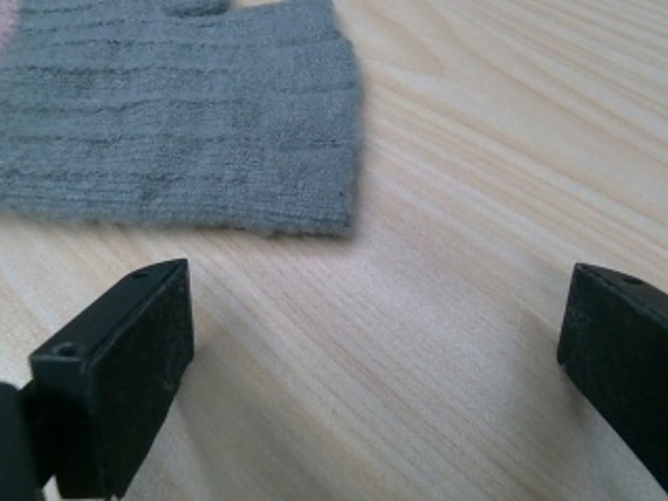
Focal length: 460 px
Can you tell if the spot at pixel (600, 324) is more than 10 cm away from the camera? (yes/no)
No
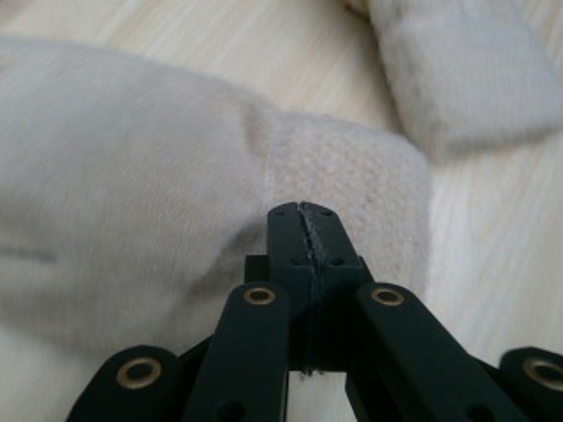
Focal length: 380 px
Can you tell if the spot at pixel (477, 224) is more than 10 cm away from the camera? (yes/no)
Yes
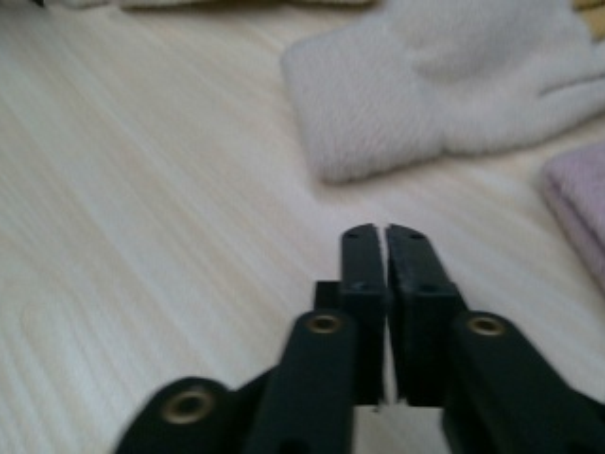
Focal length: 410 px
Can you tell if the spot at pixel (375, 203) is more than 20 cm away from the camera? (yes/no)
No
